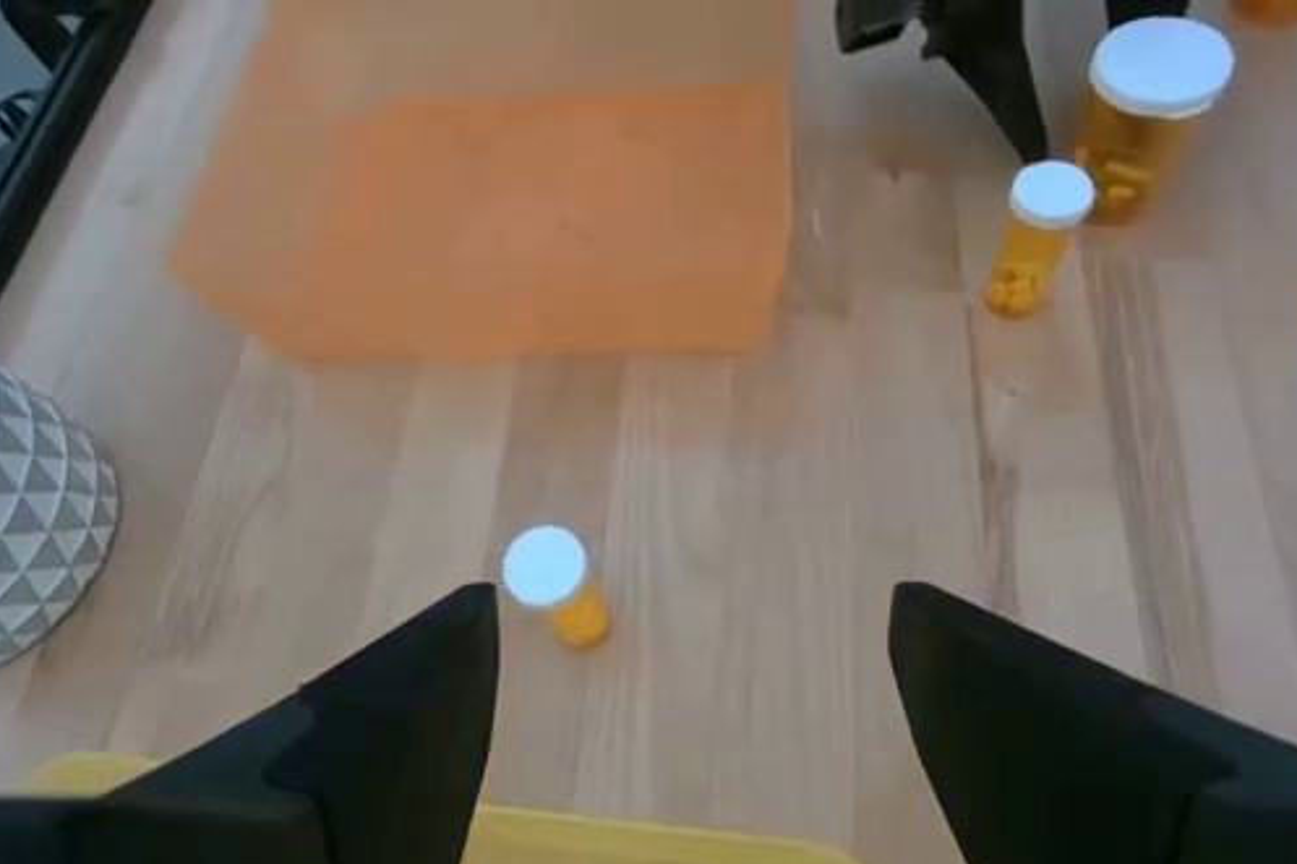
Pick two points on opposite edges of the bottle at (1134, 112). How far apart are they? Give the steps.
Real size ≈ 4.2 cm
Opposite edges: (1092, 84), (1183, 144)
Size in pixels = √((1183 − 1092)² + (144 − 84)²) = 109 px
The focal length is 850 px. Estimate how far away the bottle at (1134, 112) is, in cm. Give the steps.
Depth = focal length × real size ÷ size in pixels = 850 × 4.2 ÷ 109 = 32.8 cm
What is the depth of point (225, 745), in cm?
6.6
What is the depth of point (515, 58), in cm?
43.3
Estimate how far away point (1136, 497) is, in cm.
30.0
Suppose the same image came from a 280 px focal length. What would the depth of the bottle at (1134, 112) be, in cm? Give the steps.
Depth = focal length × real size ÷ size in pixels = 280 × 4.2 ÷ 109 = 10.8 cm
